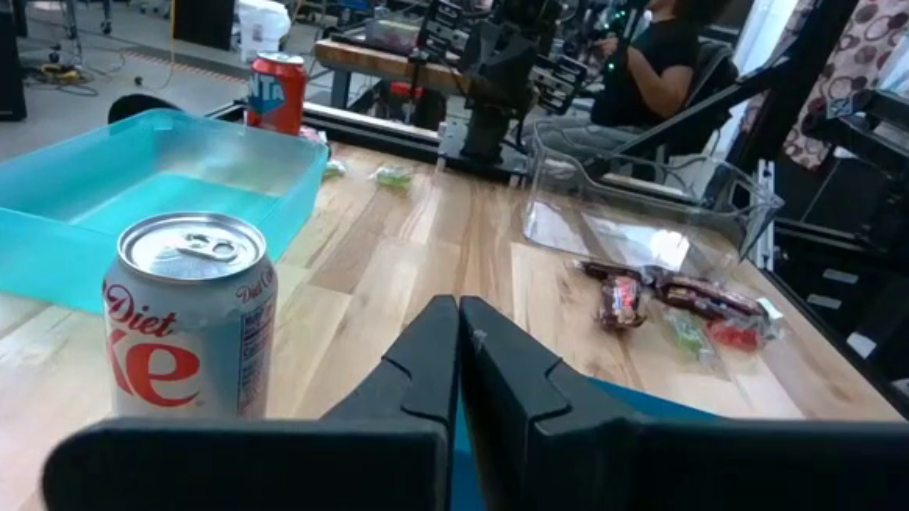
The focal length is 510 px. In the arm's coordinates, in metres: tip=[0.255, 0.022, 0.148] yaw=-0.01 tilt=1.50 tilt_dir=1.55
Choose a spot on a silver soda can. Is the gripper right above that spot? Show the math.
Silver soda can: at (191, 275)
Going straight down, the gripper lands: below the picture
Offset right in the picture ≈ -0.085 m
Offset up in the picture ≈ 0.065 m
Picture right, in the arm's axes = (cos(yaw), sin(yaw)) = (cos(-0.01), sin(-0.01)) = (1.000, -0.010)
Picture up, in the arm's axes = (-sin(yaw), cos(yaw)) = (0.010, 1.000)
Move = offset right · picture right + offset up · picture up = -0.085 · (1.000, -0.010) + 0.065 · (0.010, 1.000) = (-0.084, 0.066) m
Target = tip + move = (0.255, 0.022) + (-0.084, 0.066) = (0.171, 0.088) m
Length of the move = √((-0.084)² + 0.066²) = 0.107 m
Lined up (within 0.02 m)? 0.107 ≥ 0.02, so no
